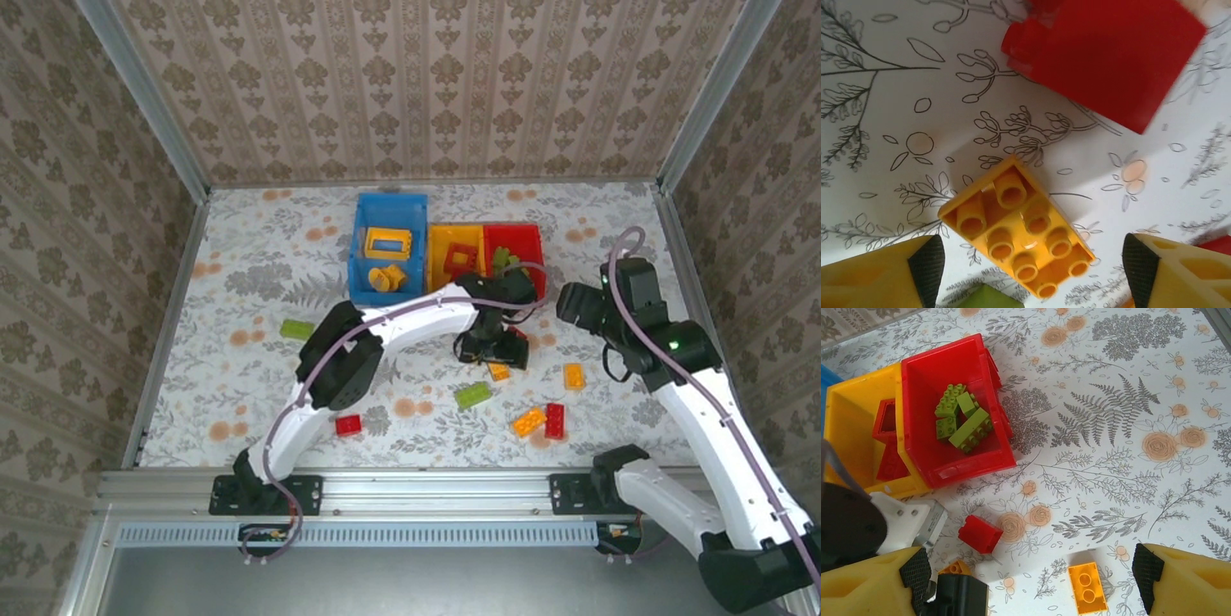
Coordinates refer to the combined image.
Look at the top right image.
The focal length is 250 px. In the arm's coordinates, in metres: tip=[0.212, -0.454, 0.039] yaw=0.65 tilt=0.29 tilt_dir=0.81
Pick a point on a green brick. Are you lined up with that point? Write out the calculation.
Green brick: pixel (989, 296)
Where the gripper would land: (1032, 244)
Gap right in the image ≈ -0.018 m
Gap up in the image ≈ -0.042 m
Image right, in the arm's axes = (cos(yaw), sin(yaw)) = (cos(0.65), sin(0.65)) = (0.796, 0.605)
Image up, in the arm's axes = (-sin(yaw), cos(yaw)) = (-0.605, 0.796)
Move = gap right · image right + gap up · image up = -0.018 · (0.796, 0.605) + (-0.042) · (-0.605, 0.796) = (0.011, -0.044) m
New position = tip + move = (0.212, -0.454) + (0.011, -0.044) = (0.223, -0.498) m
Length of the move = √(0.011² + (-0.044)²) = 0.045 m
Lined up (within 0.02 m)? 0.045 ≥ 0.02, so no
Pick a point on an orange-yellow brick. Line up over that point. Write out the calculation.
Orange-yellow brick: pixel (1016, 234)
Where the gripper would land: (1032, 244)
Gap right in the image ≈ -0.005 m
Gap up in the image ≈ 0.006 m
Image right, in the arm's axes = (cos(yaw), sin(yaw)) = (cos(0.65), sin(0.65)) = (0.796, 0.605)
Image up, in the arm's axes = (-sin(yaw), cos(yaw)) = (-0.605, 0.796)
Move = gap right · image right + gap up · image up = -0.005 · (0.796, 0.605) + 0.006 · (-0.605, 0.796) = (-0.008, 0.002) m
New position = tip + move = (0.212, -0.454) + (-0.008, 0.002) = (0.204, -0.452) m
Length of the move = √((-0.008)² + 0.002²) = 0.008 m
Lined up before moving (within 0.02 m)? 0.008 < 0.02, so yes
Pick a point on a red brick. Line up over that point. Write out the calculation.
Red brick: pixel (1109, 57)
Where the gripper would land: (1032, 244)
Gap right in the image ≈ 0.016 m
Gap up in the image ≈ 0.066 m
Image right, in the arm's axes = (cos(yaw), sin(yaw)) = (cos(0.65), sin(0.65)) = (0.796, 0.605)
Image up, in the arm's axes = (-sin(yaw), cos(yaw)) = (-0.605, 0.796)
Move = gap right · image right + gap up · image up = 0.016 · (0.796, 0.605) + 0.066 · (-0.605, 0.796) = (-0.027, 0.062) m
New position = tip + move = (0.212, -0.454) + (-0.027, 0.062) = (0.185, -0.392) m
Length of the move = √((-0.027)² + 0.062²) = 0.068 m
Lined up before moving (within 0.02 m)? 0.068 ≥ 0.02, so no
